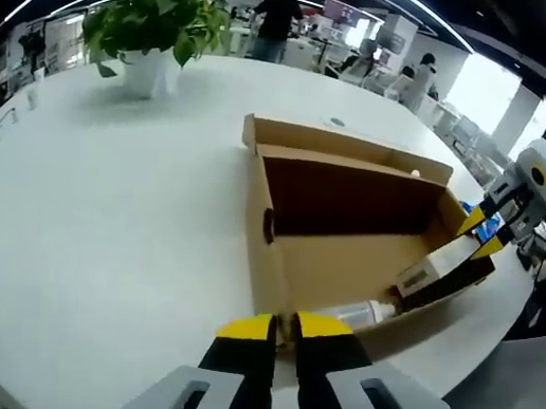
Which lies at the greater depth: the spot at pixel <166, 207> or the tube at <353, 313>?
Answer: the spot at pixel <166, 207>
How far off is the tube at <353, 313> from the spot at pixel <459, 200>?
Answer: 53.1 centimetres
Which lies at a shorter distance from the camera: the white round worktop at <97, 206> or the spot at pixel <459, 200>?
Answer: the white round worktop at <97, 206>
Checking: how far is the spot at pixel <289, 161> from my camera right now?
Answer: 20.4 centimetres
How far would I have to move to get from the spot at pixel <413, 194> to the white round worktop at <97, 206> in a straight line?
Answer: 41.7 centimetres
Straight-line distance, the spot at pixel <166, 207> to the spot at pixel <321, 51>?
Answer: 371.6 centimetres
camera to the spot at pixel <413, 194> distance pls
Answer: 26.5 centimetres
